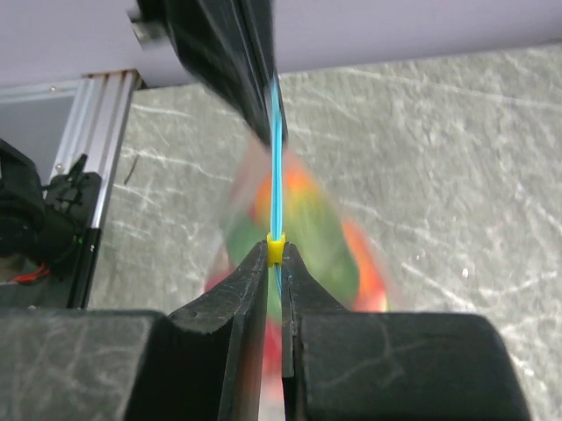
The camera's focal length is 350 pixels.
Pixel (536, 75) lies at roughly 0.479 m from the camera.
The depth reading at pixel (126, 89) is 0.547 m.
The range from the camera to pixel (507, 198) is 0.404 m.
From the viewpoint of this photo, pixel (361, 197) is 0.424 m away.
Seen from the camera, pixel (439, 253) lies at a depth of 0.384 m.
